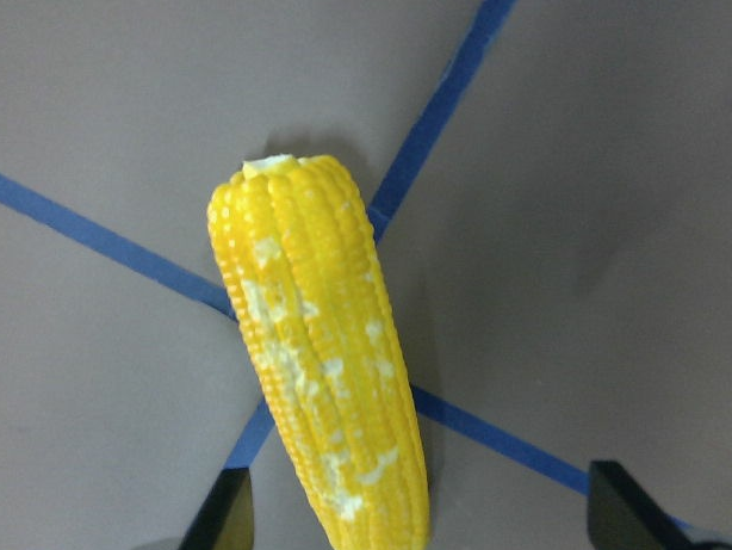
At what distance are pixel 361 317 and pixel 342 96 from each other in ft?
0.258

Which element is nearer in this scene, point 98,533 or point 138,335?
point 138,335

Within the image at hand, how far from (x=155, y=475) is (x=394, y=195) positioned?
15.6 cm

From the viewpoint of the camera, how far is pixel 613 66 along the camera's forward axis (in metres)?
0.190

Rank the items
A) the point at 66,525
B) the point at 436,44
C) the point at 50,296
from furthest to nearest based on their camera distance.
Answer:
1. the point at 66,525
2. the point at 50,296
3. the point at 436,44

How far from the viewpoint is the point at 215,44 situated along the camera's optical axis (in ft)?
0.614

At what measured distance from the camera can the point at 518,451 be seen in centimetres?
23.5

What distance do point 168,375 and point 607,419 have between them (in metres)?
0.182

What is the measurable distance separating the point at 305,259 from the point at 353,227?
18 mm

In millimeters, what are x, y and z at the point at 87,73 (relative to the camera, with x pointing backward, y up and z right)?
(-189, 69, -95)

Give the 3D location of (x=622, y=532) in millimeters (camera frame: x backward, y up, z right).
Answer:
(-123, -58, 58)

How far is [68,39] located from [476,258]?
0.161m

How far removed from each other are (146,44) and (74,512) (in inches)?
7.71

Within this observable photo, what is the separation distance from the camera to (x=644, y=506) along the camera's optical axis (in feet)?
0.387

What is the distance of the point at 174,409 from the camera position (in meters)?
0.227

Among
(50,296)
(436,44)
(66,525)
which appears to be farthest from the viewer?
(66,525)

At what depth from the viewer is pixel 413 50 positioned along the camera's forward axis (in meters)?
0.189

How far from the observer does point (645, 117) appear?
0.195 meters

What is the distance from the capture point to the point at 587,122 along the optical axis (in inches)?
7.71

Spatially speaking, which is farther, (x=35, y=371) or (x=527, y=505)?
(x=527, y=505)

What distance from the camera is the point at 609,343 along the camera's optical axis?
0.723 feet

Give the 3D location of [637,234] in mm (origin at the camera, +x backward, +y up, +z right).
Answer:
(-208, 15, 102)
